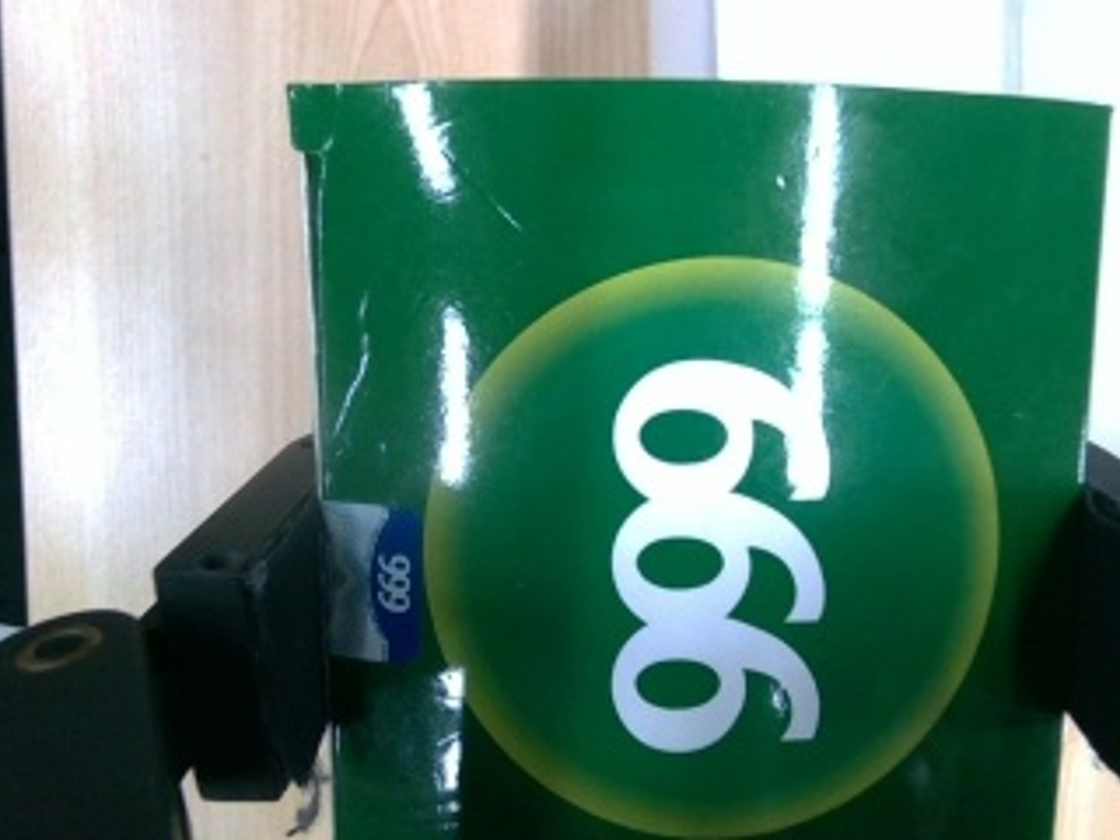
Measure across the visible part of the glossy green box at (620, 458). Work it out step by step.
True span ≈ 7.7 cm
Edge pixels: (321, 457), (1080, 462)
Span in the image = √((1080 − 321)² + (462 − 457)²) = 759 px
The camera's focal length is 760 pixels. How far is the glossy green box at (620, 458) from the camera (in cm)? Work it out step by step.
Distance from the camera = focal length × true span ÷ span in the image = 760 × 7.7 ÷ 759 = 7.7 cm
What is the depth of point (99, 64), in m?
0.26
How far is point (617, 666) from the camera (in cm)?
7.6
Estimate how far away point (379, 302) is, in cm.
7.1
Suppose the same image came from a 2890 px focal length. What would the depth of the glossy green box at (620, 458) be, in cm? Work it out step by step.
Distance from the camera = focal length × true span ÷ span in the image = 2890 × 7.7 ÷ 759 = 29.3 cm
